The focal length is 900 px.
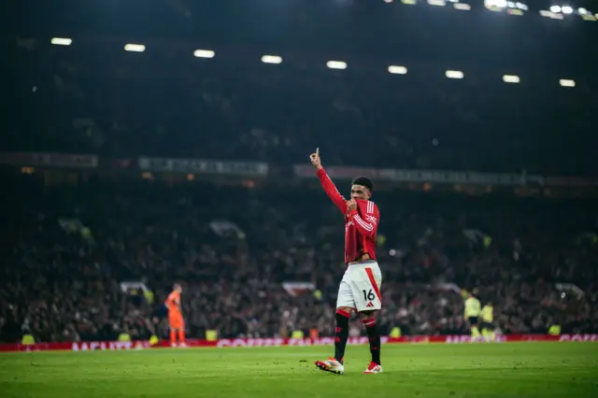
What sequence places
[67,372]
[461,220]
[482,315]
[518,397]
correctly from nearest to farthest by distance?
[518,397] < [67,372] < [482,315] < [461,220]

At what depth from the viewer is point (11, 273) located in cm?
3303

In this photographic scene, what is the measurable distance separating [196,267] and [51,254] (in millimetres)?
6076

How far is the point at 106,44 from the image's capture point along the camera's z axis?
3666 centimetres

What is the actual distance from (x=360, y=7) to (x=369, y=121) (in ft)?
27.3

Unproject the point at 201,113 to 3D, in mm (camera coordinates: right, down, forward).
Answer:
(-4570, -4001, 41906)

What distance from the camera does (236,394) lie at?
8.77 m

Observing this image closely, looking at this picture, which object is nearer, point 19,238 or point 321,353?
point 321,353

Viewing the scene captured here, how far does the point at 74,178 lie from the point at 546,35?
22.0 meters

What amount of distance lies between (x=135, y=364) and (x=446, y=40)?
27704mm

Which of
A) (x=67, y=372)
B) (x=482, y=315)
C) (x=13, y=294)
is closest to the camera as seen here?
(x=67, y=372)

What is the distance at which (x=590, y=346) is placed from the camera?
894 inches

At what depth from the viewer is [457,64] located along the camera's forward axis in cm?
4134

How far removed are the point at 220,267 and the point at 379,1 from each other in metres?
13.1

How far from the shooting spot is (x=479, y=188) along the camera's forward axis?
4581 cm

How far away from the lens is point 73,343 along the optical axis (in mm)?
29234

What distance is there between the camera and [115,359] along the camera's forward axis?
60.7ft

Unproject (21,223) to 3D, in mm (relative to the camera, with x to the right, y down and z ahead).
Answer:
(-11419, 1021, 36906)

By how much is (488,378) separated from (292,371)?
2.96 m

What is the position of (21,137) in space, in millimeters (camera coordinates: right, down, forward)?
(-11699, -2584, 37812)

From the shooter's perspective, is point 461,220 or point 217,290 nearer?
point 217,290

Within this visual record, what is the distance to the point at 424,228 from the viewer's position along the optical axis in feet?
146
